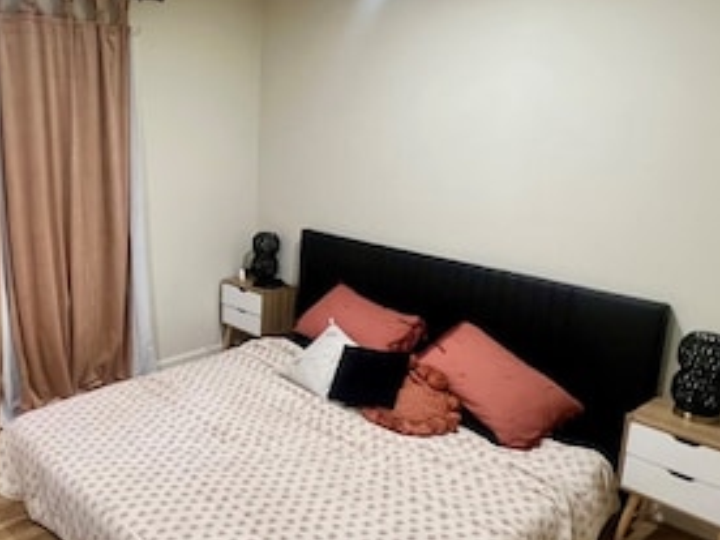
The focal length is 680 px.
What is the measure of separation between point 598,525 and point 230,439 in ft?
4.56

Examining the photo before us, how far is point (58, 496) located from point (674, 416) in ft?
7.46

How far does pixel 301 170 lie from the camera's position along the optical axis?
4157 millimetres

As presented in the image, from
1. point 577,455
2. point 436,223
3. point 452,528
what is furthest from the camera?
point 436,223

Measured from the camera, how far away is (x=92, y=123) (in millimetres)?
3329

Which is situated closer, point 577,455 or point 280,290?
point 577,455

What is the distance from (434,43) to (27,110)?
2030 millimetres

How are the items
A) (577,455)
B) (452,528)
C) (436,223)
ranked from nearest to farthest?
(452,528) < (577,455) < (436,223)

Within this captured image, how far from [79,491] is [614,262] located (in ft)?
7.60

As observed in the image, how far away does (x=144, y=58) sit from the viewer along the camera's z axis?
3571 mm

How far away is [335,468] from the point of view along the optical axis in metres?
2.62

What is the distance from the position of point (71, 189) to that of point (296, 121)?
56.8 inches

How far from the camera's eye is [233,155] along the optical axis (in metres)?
4.21

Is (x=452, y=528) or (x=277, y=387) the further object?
(x=277, y=387)

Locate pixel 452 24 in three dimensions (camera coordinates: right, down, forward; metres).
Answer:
(0.39, -1.17, 3.44)

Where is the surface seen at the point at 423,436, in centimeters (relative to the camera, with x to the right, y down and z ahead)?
(21, 67, 295)

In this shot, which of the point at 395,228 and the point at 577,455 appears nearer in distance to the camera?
the point at 577,455

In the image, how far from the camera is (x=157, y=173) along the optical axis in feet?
12.4

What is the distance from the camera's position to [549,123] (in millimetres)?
3253

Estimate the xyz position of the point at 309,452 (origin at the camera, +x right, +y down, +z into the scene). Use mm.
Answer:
(-228, 703, 2712)

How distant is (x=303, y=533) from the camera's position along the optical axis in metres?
2.19

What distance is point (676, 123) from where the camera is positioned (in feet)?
9.80

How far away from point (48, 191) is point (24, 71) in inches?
23.8
